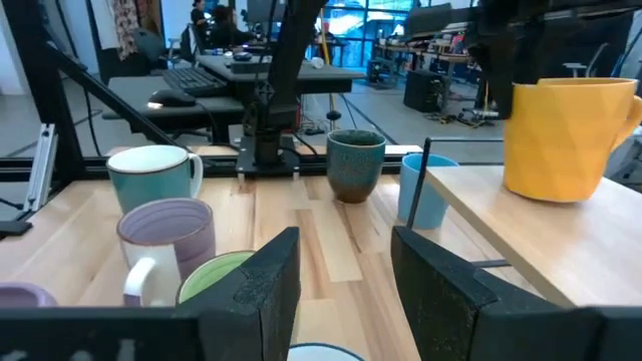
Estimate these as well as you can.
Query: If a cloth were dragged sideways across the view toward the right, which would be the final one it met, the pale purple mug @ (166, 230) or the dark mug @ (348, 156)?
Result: the dark mug
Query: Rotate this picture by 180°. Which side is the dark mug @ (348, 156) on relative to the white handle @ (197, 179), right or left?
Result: left
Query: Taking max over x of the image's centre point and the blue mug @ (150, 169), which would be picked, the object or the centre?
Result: the centre
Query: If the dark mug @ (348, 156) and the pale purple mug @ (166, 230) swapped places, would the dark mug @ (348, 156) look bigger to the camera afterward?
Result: yes
